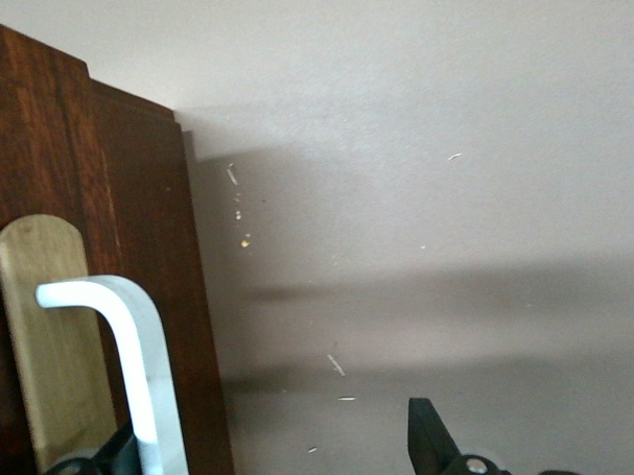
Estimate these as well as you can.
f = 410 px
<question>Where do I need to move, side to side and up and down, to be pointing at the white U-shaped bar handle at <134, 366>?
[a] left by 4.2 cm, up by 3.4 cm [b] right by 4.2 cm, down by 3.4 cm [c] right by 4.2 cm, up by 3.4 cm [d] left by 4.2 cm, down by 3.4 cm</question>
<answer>a</answer>
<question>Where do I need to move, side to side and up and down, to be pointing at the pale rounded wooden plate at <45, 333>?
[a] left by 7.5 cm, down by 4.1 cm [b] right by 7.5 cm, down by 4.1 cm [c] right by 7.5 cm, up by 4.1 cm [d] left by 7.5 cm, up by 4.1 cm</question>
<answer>d</answer>
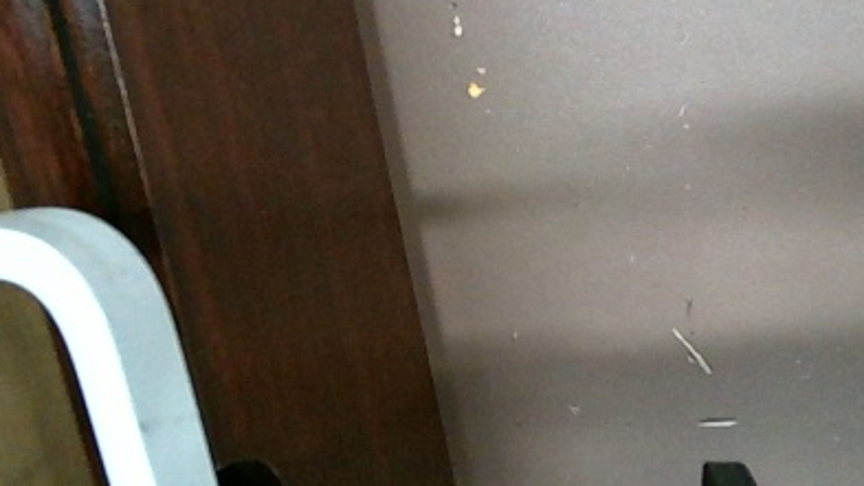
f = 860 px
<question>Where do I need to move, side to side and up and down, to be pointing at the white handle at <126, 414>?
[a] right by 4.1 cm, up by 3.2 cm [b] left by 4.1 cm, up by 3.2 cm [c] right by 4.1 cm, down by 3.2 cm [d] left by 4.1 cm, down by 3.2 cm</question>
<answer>b</answer>
